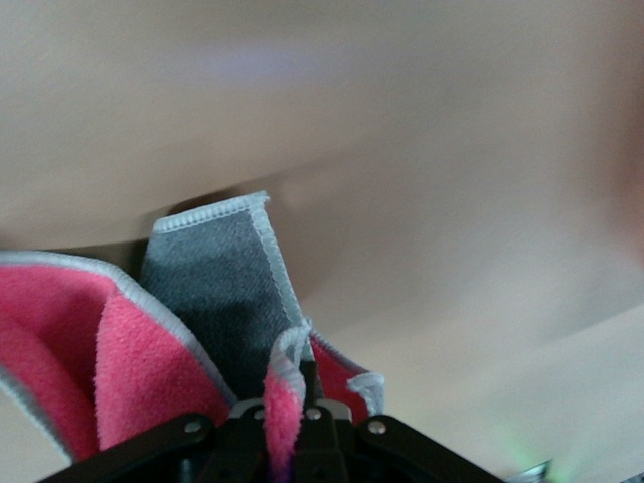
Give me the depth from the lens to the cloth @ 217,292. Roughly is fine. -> Approx. 17cm.
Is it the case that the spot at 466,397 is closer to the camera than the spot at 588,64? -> No.
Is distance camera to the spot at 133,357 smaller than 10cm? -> No.
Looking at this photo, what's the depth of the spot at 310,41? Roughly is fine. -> Approx. 14cm.
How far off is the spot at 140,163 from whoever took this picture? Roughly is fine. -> Approx. 14cm.
